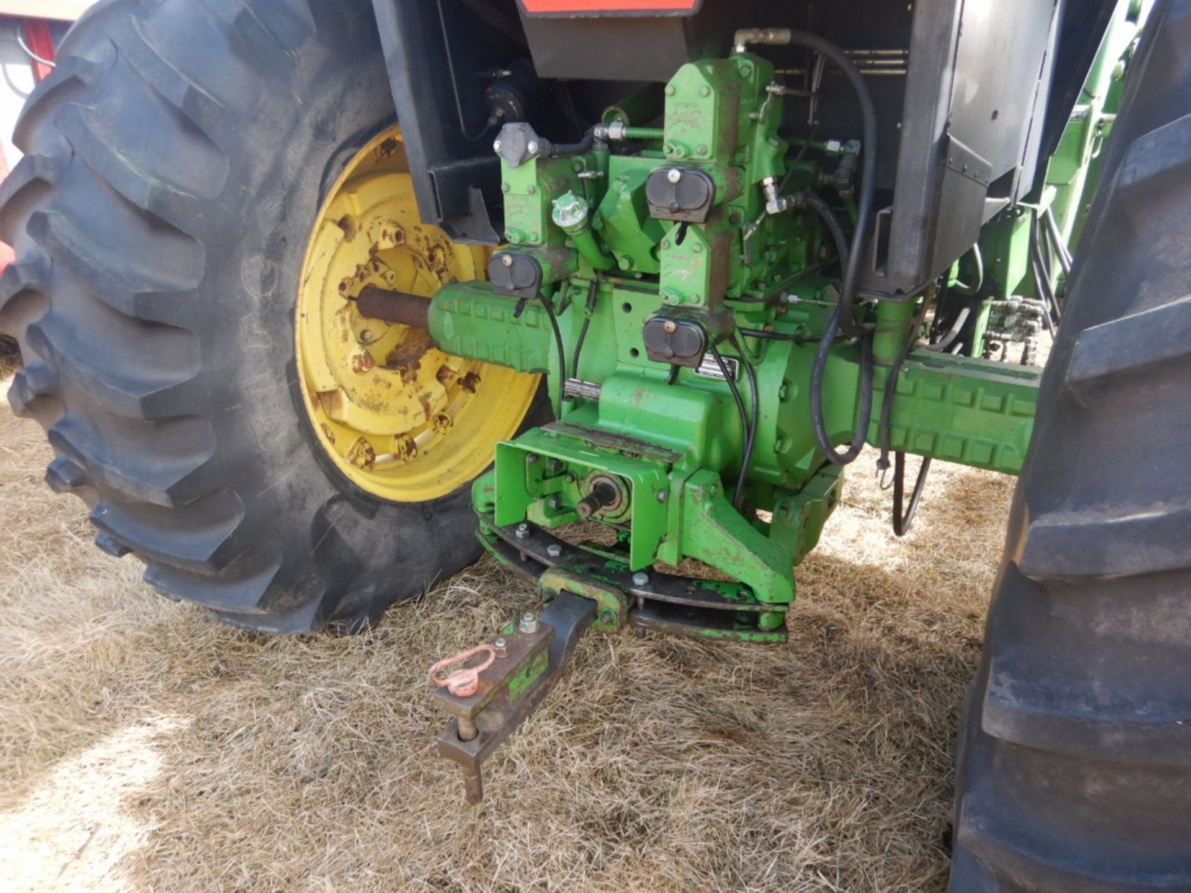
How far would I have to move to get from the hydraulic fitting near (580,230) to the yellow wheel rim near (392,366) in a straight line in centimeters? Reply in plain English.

Around 81 cm.

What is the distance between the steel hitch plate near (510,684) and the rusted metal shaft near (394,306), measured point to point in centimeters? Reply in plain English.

That's roughly 105 cm.

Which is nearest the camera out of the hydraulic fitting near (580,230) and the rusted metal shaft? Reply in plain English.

The hydraulic fitting is nearer the lens.

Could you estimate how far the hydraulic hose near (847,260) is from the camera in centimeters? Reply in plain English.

Roughly 206 cm from the viewpoint.

